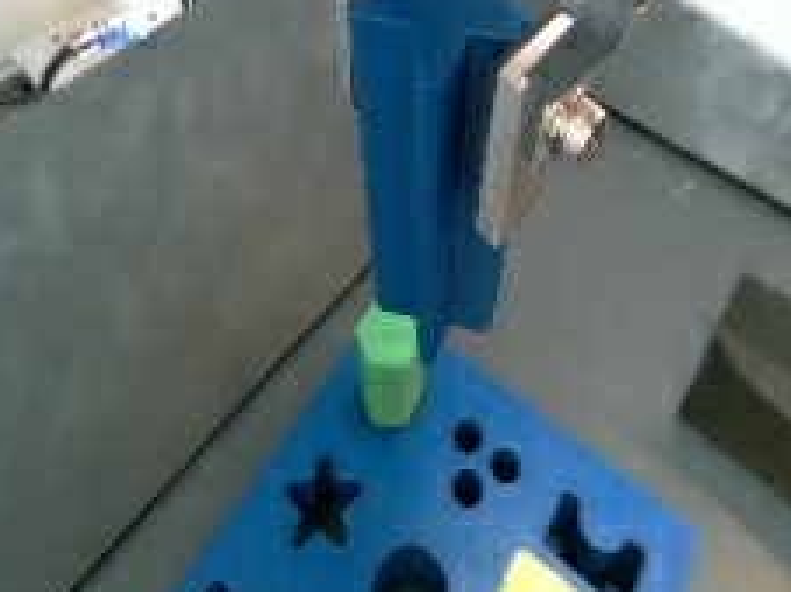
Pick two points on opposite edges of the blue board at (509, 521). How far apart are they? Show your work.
Actual size ≈ 26.4 cm
Edges: (229, 521), (680, 521)
Size in the image = 680 - 229 = 451 px
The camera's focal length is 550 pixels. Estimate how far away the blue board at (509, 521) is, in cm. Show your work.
Depth = focal length × actual size / size in the image = 550 × 26.4 / 451 = 32.2 cm
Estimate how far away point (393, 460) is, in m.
0.34
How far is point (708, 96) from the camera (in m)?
0.55
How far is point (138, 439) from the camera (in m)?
0.37
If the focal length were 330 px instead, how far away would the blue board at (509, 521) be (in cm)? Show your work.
Depth = focal length × actual size / size in the image = 330 × 26.4 / 451 = 19.3 cm
